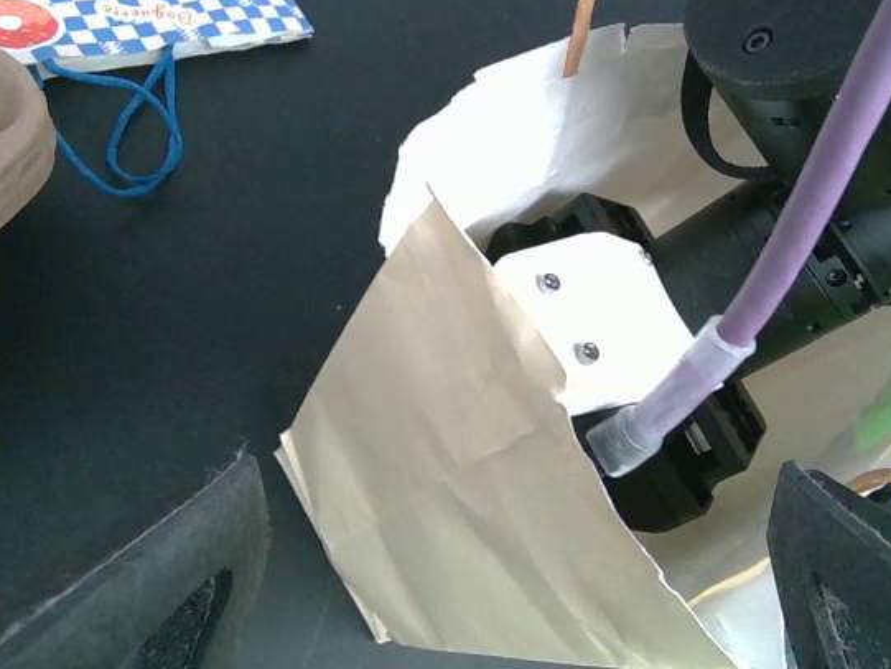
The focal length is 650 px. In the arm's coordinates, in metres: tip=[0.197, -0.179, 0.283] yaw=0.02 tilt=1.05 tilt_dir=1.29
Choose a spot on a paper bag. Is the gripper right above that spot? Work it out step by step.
Paper bag: pixel (460, 467)
Going straight down, the gripper lands at: (258, 605)
Gap right in the picture ≈ 0.023 m
Gap up in the picture ≈ 0.027 m
Picture right, in the arm's axes = (cos(yaw), sin(yaw)) = (cos(0.02), sin(0.02)) = (1.000, 0.020)
Picture up, in the arm's axes = (-sin(yaw), cos(yaw)) = (-0.020, 1.000)
Move = gap right · picture right + gap up · picture up = 0.023 · (1.000, 0.020) + 0.027 · (-0.020, 1.000) = (0.022, 0.027) m
Target = tip + move = (0.197, -0.179) + (0.022, 0.027) = (0.219, -0.152) m
Length of the move = √(0.022² + 0.027²) = 0.035 m
Lined up (within 0.02 m)? 0.035 ≥ 0.02, so no
